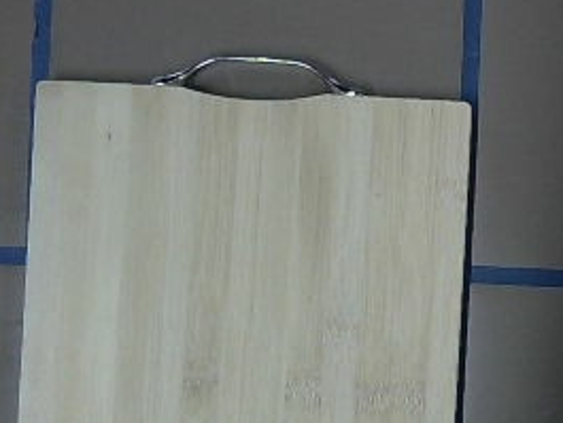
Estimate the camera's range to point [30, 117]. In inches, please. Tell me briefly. 23.2 inches, roughly.
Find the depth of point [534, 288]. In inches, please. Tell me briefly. The camera is 20.9 inches from point [534, 288].
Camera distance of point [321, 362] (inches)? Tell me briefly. Estimated at 21.7 inches.
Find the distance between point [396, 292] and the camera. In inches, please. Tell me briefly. The camera is 21.3 inches from point [396, 292].
